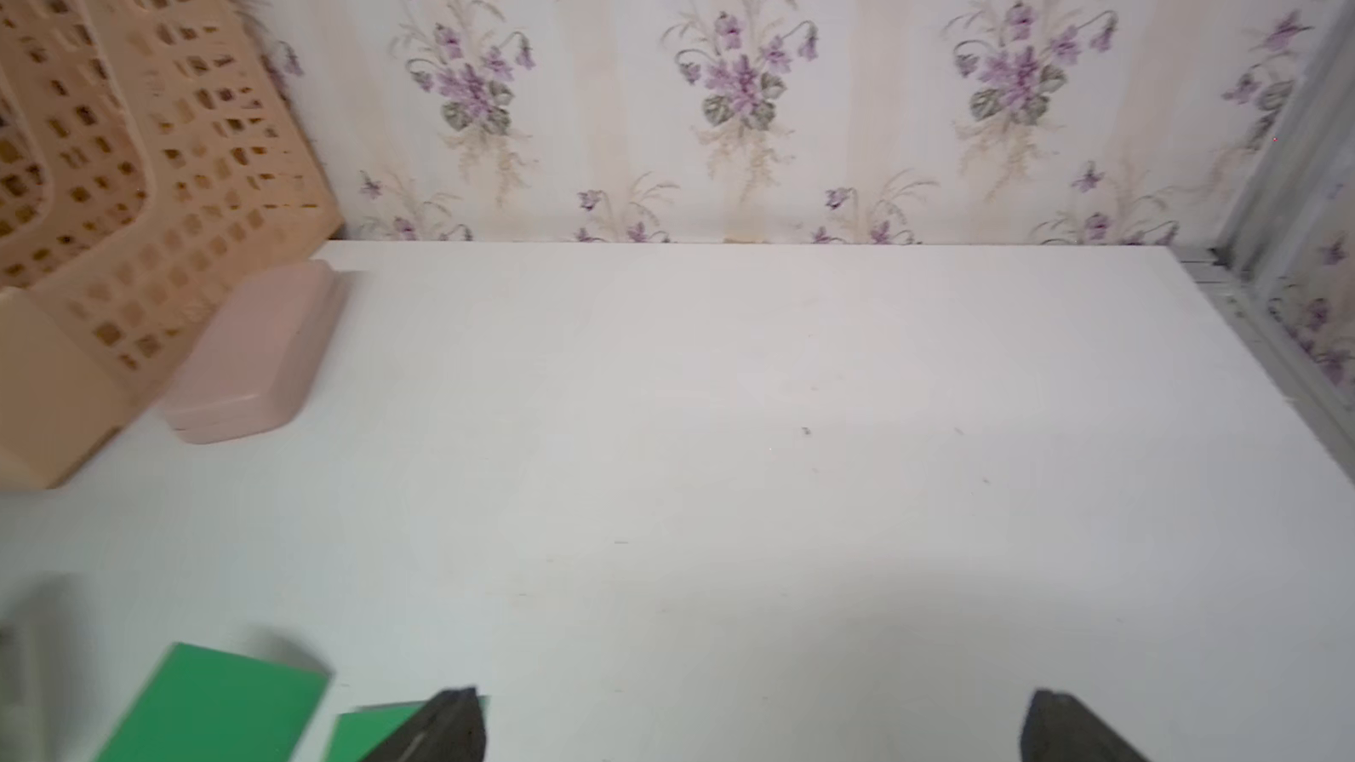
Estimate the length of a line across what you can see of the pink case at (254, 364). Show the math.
Real size: about 16.0 cm
Edges: (206, 442), (320, 260)
Size in pixels = sqrt((320 - 206)^2 + (442 - 260)^2) = 215 px
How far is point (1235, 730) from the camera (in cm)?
23.5
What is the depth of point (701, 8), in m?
0.452
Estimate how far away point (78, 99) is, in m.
0.421
